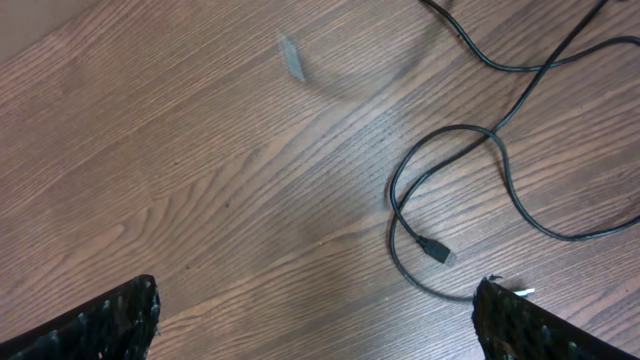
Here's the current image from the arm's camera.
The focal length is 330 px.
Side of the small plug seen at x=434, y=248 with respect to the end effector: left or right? right
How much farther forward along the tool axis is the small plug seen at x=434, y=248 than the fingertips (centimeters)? 18.9
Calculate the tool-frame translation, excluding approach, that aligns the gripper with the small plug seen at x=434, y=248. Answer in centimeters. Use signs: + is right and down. (11.3, 12.9)
